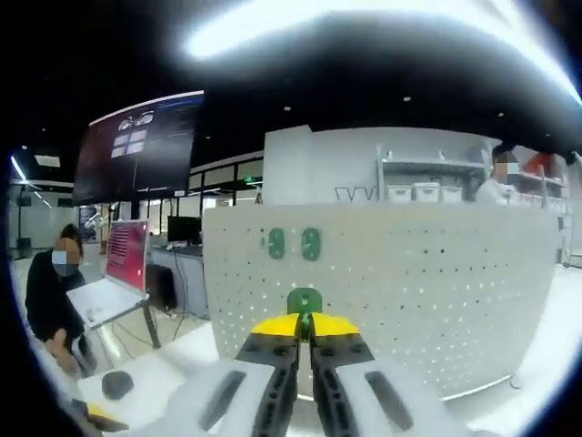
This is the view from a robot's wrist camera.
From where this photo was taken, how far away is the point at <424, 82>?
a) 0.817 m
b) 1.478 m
b

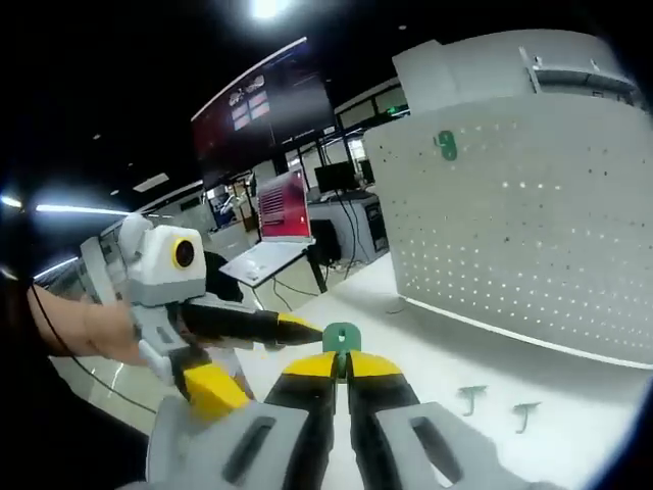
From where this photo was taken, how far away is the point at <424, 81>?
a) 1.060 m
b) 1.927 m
b

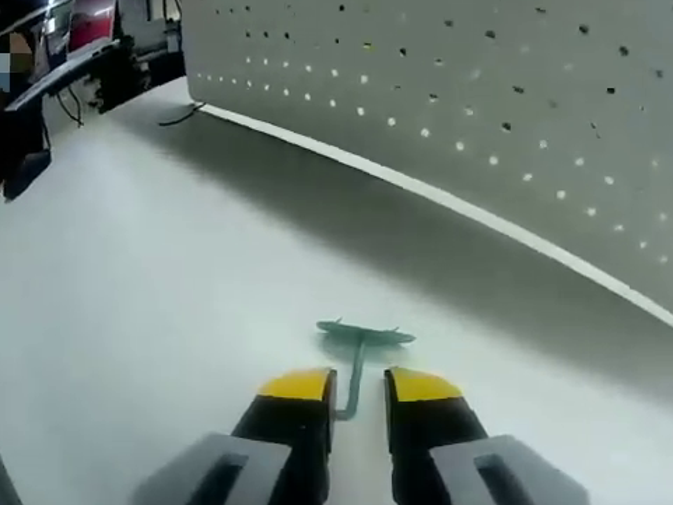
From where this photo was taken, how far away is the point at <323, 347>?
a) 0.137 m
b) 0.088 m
a

